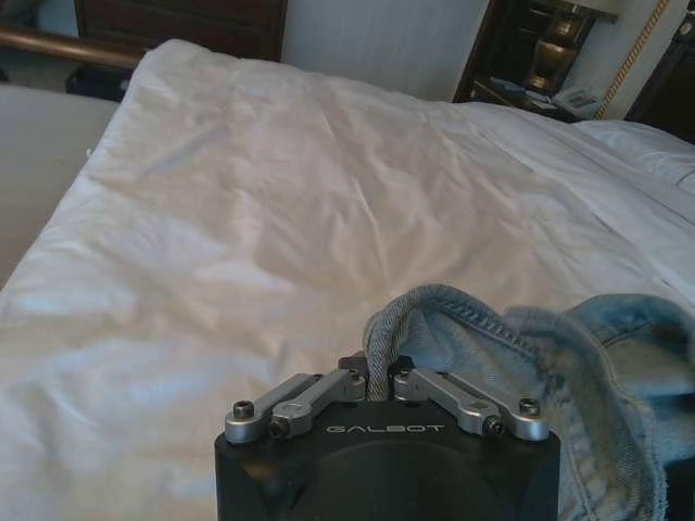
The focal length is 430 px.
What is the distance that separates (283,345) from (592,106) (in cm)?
224.2

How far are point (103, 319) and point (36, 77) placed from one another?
2716 millimetres

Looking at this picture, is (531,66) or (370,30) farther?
(370,30)

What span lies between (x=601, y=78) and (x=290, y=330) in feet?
8.312

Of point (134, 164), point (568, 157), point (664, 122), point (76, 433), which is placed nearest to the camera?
point (76, 433)

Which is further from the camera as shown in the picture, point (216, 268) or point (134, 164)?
point (134, 164)

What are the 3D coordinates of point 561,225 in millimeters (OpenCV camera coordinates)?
(442, -84, 892)

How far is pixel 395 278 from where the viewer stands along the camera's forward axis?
0.633m

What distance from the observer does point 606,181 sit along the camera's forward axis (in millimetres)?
1064

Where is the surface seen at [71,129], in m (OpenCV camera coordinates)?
(-0.718, -0.349, 1.090)

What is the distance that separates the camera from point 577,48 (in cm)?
237.2

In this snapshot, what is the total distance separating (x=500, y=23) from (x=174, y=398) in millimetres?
3730

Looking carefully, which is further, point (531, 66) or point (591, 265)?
point (531, 66)

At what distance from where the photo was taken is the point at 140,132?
77.5 centimetres

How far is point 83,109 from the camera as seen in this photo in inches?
47.26

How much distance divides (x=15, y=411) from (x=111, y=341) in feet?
0.301

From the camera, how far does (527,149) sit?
1.269 meters

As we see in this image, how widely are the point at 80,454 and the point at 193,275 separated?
9.59 inches

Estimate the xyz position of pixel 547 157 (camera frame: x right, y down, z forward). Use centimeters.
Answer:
(55.6, -30.3, 120.1)

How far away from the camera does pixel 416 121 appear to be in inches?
52.36

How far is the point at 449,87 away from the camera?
366.1cm

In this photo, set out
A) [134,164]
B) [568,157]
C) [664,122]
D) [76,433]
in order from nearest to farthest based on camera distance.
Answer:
[76,433], [134,164], [568,157], [664,122]

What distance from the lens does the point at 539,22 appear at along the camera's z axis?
3.161 metres
